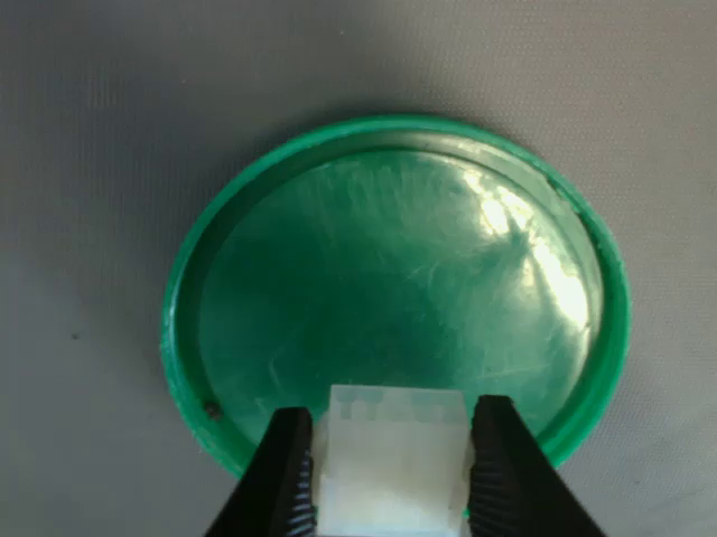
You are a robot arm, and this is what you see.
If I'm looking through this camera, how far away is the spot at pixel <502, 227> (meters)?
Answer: 0.135
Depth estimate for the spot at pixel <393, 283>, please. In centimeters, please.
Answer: 14.1
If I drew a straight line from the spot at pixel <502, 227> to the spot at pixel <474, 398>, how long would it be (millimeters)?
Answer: 40
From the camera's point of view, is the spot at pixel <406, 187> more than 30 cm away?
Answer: No.
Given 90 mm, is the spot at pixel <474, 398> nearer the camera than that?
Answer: No.
